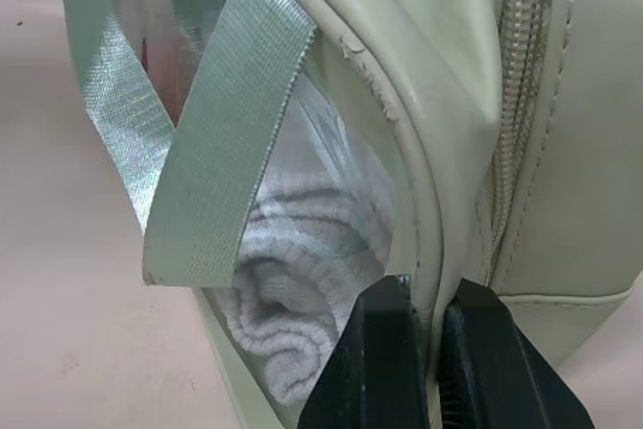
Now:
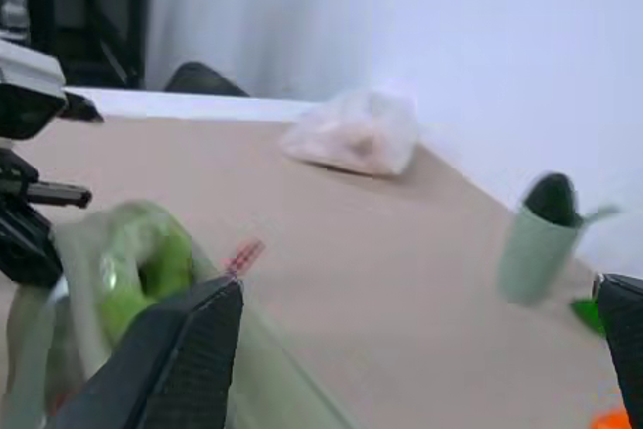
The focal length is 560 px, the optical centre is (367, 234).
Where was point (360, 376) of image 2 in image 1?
hidden
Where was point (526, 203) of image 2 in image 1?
out of view
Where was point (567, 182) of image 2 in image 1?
out of view
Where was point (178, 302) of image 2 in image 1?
on the gripper
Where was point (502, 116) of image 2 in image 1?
out of view
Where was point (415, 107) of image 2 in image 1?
out of view
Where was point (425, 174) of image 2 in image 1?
out of view
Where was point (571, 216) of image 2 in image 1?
out of view
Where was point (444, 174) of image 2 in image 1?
out of view
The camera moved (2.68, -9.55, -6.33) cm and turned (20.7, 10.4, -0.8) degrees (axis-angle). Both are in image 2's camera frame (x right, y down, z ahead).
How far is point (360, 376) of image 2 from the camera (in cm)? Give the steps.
Same point in image 1: hidden, so can't triangulate
Depth by eye ≈ 44.0 cm
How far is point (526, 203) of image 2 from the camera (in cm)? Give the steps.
Same point in image 1: out of view, so can't triangulate
Depth by eye ≈ 59.6 cm
